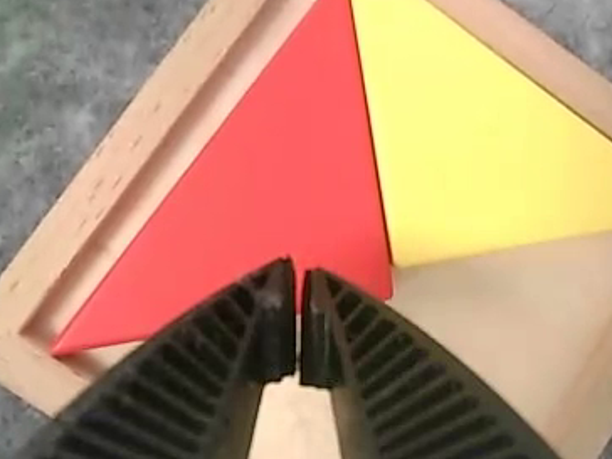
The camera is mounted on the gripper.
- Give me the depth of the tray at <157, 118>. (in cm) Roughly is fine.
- 15 cm
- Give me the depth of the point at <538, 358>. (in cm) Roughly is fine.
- 17 cm
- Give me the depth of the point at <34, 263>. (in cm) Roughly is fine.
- 15 cm
